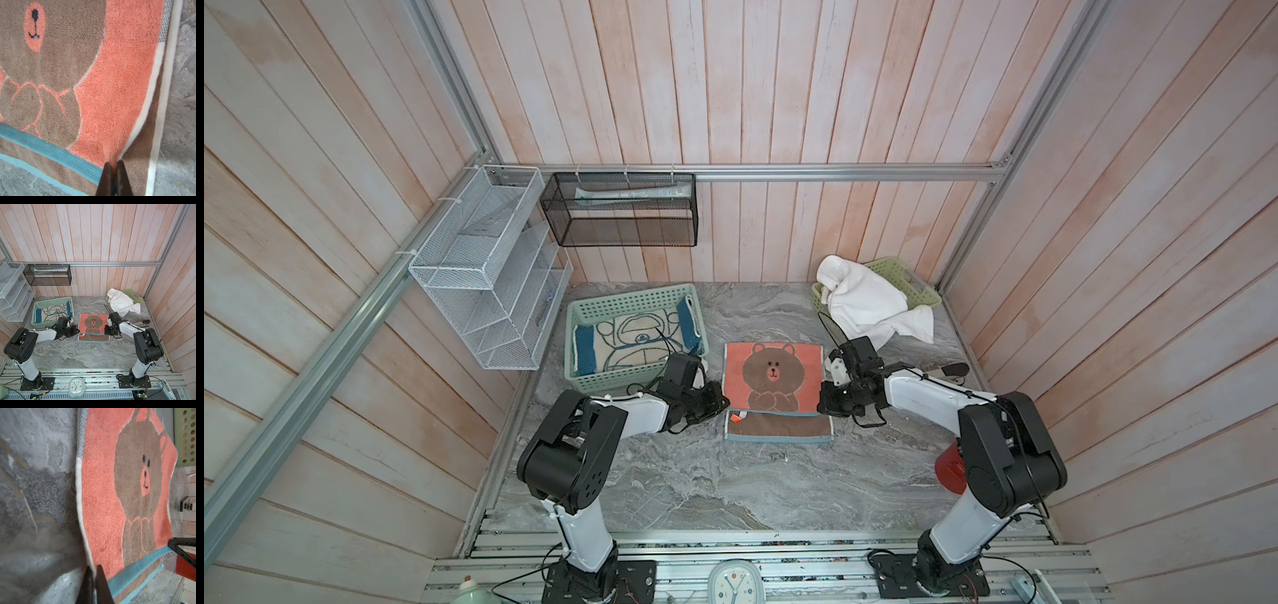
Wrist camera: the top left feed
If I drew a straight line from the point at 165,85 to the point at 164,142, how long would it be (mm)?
Approximately 44 mm.
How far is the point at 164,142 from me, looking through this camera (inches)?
Maybe 3.6 in.
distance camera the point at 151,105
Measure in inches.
Maybe 3.7 in.
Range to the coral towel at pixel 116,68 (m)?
Somewhere near 0.098 m.
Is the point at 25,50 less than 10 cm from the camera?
no
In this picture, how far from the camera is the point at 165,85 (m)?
The depth is 0.086 m.
